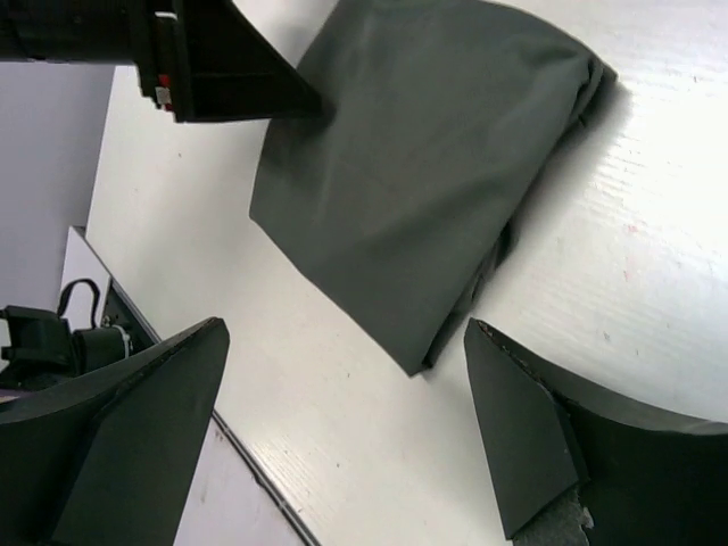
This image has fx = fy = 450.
Out of pixel (176, 33) and pixel (528, 471), which one is the farther away?
Answer:
pixel (176, 33)
Is pixel (490, 55) farther from the camera than pixel (27, 451)? Yes or no?
Answer:
yes
From the camera's point of view, which is nearer: pixel (121, 25) or pixel (50, 143)?
Answer:
pixel (121, 25)
Give me the range from the camera to pixel (139, 413).
Answer:
9.2 centimetres
